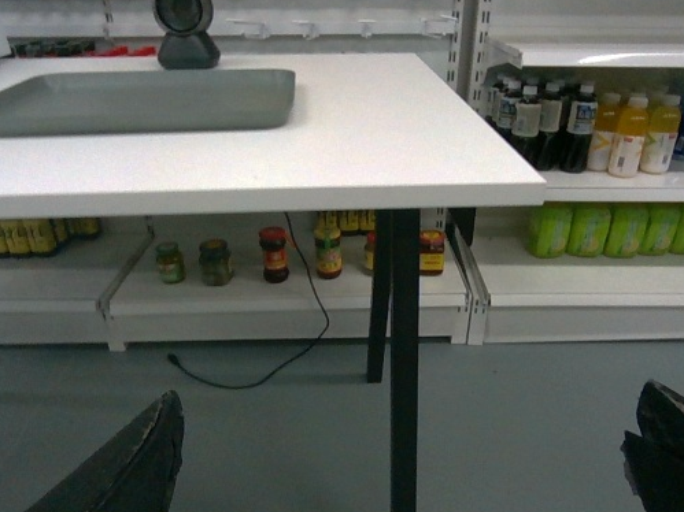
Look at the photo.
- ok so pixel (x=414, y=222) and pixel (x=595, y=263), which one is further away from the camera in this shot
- pixel (x=595, y=263)
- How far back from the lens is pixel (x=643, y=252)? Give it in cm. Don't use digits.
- one hundred fifty-three centimetres
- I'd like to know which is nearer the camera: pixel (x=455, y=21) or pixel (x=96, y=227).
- pixel (x=455, y=21)
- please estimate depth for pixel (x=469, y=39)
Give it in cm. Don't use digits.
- one hundred forty-nine centimetres
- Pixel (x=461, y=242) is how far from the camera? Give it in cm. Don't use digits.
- one hundred sixty-three centimetres
